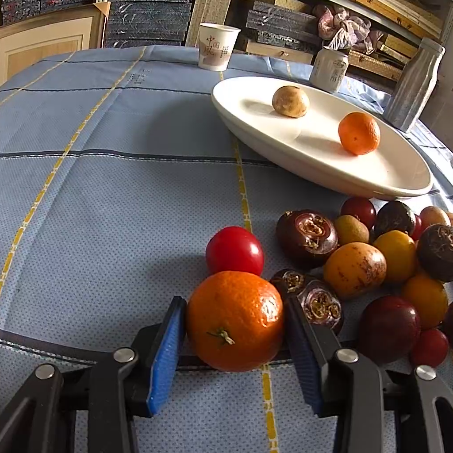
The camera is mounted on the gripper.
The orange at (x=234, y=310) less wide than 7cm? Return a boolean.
true
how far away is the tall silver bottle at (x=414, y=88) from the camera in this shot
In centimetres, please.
The distance between the lens and the tall silver bottle at (x=414, y=88) is 38.4cm.
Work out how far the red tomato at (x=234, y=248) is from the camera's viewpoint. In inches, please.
The depth of the red tomato at (x=234, y=248) is 5.5in.
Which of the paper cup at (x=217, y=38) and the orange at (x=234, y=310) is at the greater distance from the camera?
Between the orange at (x=234, y=310) and the paper cup at (x=217, y=38), the one that lies farther from the camera is the paper cup.
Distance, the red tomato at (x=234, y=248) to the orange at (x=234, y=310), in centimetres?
The distance of the red tomato at (x=234, y=248) from the orange at (x=234, y=310) is about 4.2cm.
